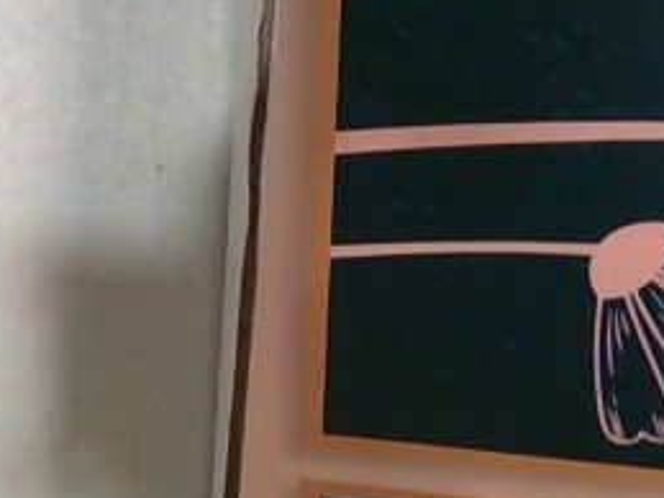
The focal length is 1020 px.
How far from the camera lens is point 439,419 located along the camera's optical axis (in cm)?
52.9

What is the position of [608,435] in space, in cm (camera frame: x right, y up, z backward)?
(13.6, -9.3, -52.4)

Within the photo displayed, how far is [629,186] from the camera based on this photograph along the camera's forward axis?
1.524 feet

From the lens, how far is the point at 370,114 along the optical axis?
45.9cm

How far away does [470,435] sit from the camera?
532 mm

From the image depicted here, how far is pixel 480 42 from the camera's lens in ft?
1.448

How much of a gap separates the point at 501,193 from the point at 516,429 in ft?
0.428

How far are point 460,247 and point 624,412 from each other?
12.0cm

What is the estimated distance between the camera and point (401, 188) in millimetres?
473

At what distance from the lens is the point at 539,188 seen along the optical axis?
0.468 meters

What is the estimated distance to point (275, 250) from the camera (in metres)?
0.493

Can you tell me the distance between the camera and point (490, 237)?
481mm

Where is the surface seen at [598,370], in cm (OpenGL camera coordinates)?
(12.6, -5.9, -50.8)

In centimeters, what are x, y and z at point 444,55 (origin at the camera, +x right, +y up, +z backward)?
(4.7, 8.2, -44.4)
